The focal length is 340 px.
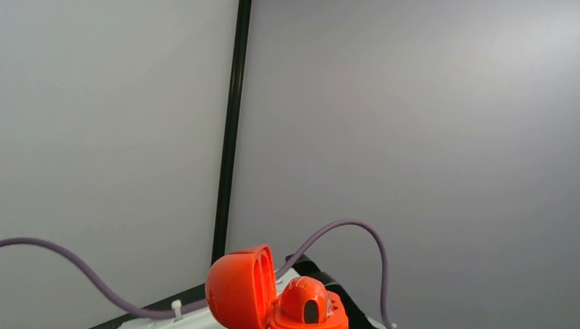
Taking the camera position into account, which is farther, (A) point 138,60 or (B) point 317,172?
(B) point 317,172

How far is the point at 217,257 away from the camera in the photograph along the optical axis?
3.675ft

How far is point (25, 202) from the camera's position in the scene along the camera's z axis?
2.156 feet

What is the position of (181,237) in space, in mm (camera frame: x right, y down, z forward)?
(-311, 209, 1008)

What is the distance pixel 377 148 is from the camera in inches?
34.34

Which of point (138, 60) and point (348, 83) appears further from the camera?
point (348, 83)

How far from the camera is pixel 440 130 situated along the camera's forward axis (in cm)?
79.3

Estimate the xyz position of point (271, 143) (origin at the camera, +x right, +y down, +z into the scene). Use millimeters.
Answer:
(-55, -62, 1044)

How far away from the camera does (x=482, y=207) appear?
74.5 centimetres

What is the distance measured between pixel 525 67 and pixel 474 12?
0.172 meters

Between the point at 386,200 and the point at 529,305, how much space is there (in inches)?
14.67

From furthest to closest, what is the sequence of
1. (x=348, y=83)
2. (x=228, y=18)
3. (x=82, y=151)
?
(x=228, y=18)
(x=348, y=83)
(x=82, y=151)

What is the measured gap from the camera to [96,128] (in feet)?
2.452

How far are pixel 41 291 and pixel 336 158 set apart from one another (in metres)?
0.713

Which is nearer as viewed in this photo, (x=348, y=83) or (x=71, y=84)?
(x=71, y=84)

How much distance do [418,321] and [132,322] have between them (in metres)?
0.714

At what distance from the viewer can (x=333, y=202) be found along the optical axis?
93.5 centimetres

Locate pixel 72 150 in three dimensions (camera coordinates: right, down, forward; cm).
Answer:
(-43.9, -2.9, 71.4)

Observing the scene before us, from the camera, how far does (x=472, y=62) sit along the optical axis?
758mm

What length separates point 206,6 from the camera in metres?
0.967

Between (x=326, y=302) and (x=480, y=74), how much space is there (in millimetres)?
825

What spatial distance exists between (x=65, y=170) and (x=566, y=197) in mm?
1016

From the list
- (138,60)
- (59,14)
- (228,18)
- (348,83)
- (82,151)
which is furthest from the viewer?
(228,18)
